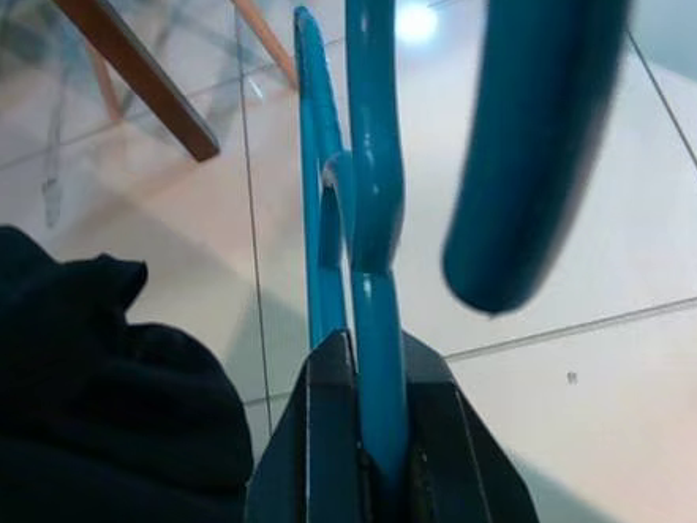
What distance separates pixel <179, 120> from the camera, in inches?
I'd say 40 in.
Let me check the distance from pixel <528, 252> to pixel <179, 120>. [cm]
Roughly 102 cm in a straight line.
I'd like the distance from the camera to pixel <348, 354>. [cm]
Maybe 8 cm.
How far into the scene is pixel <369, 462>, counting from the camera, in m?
About 0.07 m.
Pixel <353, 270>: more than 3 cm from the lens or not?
yes
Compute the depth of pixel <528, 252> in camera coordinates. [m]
It's 0.06 m away.
